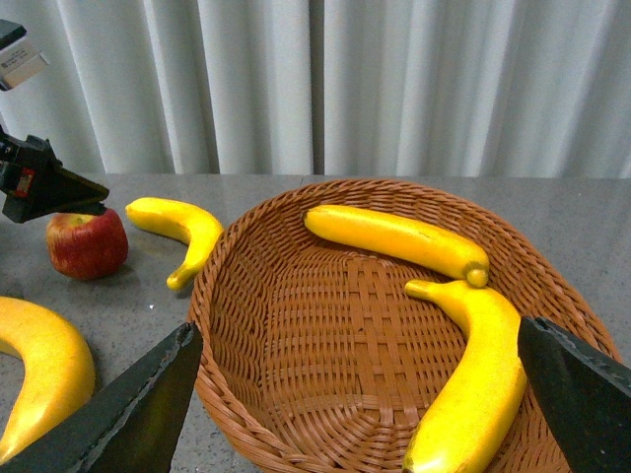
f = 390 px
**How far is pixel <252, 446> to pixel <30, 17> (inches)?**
~27.7 in

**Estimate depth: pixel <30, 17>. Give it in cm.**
~57.5 cm

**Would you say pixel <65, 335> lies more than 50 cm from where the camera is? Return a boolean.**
false

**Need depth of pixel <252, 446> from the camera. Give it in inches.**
~6.7 in

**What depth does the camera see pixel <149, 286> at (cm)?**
~38.3 cm

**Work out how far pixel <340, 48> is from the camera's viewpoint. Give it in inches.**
~22.1 in

